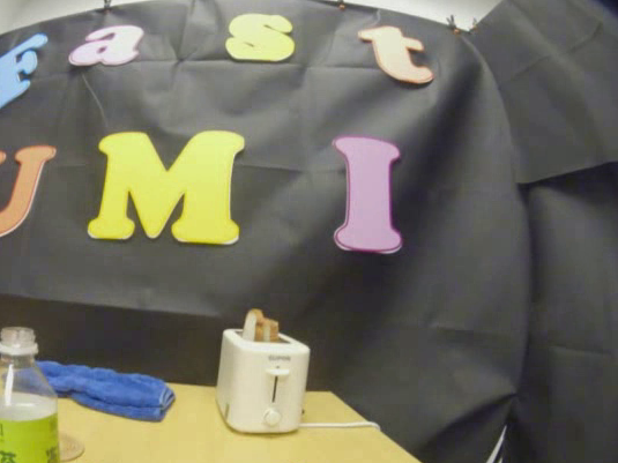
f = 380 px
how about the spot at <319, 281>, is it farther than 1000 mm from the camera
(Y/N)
N.
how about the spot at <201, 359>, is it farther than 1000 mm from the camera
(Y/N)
N.
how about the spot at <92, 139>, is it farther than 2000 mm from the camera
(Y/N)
N.
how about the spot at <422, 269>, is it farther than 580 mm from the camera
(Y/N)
Y.
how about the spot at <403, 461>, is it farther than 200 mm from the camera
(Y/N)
Y.
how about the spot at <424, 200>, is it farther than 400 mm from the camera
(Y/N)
Y.
